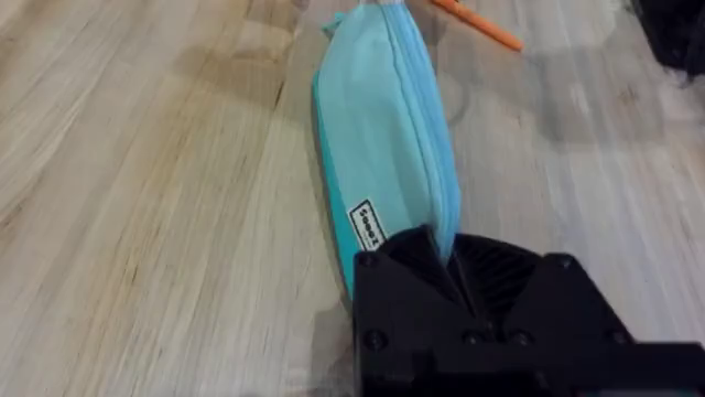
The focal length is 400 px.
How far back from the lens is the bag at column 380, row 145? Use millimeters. Approximately 219 millimeters
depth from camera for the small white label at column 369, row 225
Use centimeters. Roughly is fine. Approximately 22 centimeters
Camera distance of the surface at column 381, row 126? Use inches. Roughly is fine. Approximately 9 inches
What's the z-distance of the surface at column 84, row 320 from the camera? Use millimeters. Approximately 228 millimeters
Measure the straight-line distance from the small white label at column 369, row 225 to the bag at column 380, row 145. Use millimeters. Approximately 44 millimeters
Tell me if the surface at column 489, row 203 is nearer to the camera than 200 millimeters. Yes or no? No
